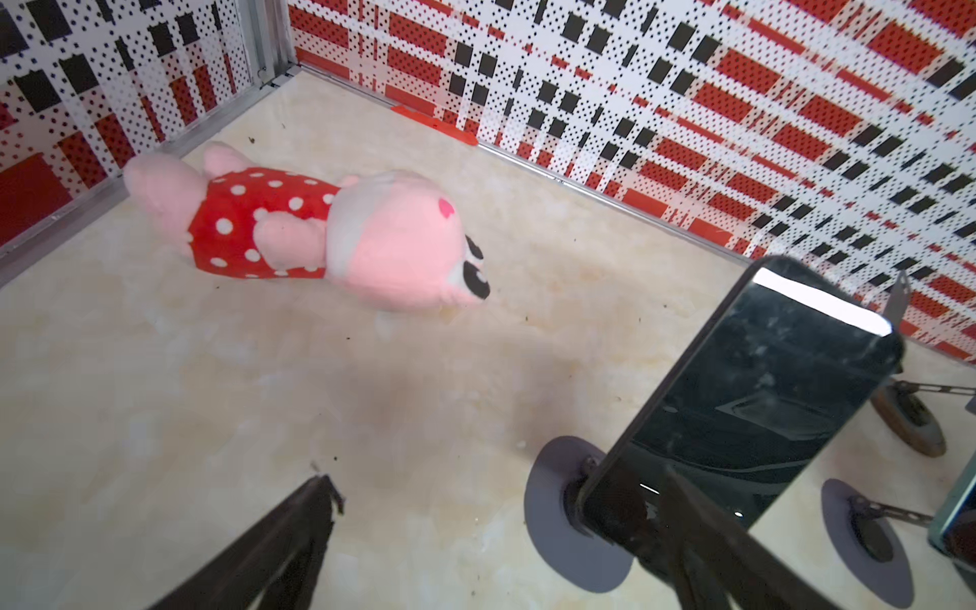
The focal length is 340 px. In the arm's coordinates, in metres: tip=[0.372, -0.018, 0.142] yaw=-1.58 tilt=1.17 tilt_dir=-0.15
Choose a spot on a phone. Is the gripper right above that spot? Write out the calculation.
Phone: pixel (791, 354)
Where the gripper would land: (419, 551)
Offset right in the image ~ 0.129 m
Offset up in the image ~ 0.055 m
Image right, in the arm's axes = (cos(yaw), sin(yaw)) = (cos(-1.58), sin(-1.58)) = (-0.009, -1.000)
Image up, in the arm's axes = (-sin(yaw), cos(yaw)) = (1.000, -0.009)
Move = offset right * image right + offset up * image up = 0.129 * (-0.009, -1.000) + 0.055 * (1.000, -0.009) = (0.054, -0.129) m
Goal = tip + move = (0.372, -0.018) + (0.054, -0.129) = (0.426, -0.147) m
Length of the move = sqrt(0.054**2 + (-0.129)**2) = 0.140 m
Lined up (within 0.02 m)? 0.140 >= 0.02, so no
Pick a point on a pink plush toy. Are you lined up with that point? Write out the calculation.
Pink plush toy: pixel (374, 234)
Where the gripper would land: (419, 551)
Offset right in the image ~ -0.056 m
Offset up in the image ~ 0.135 m
Image right, in the arm's axes = (cos(yaw), sin(yaw)) = (cos(-1.58), sin(-1.58)) = (-0.009, -1.000)
Image up, in the arm's axes = (-sin(yaw), cos(yaw)) = (1.000, -0.009)
Move = offset right * image right + offset up * image up = -0.056 * (-0.009, -1.000) + 0.135 * (1.000, -0.009) = (0.136, 0.055) m
Goal = tip + move = (0.372, -0.018) + (0.136, 0.055) = (0.508, 0.037) m
Length of the move = sqrt(0.136**2 + 0.055**2) = 0.147 m
Lined up (within 0.02 m)? 0.147 >= 0.02, so no
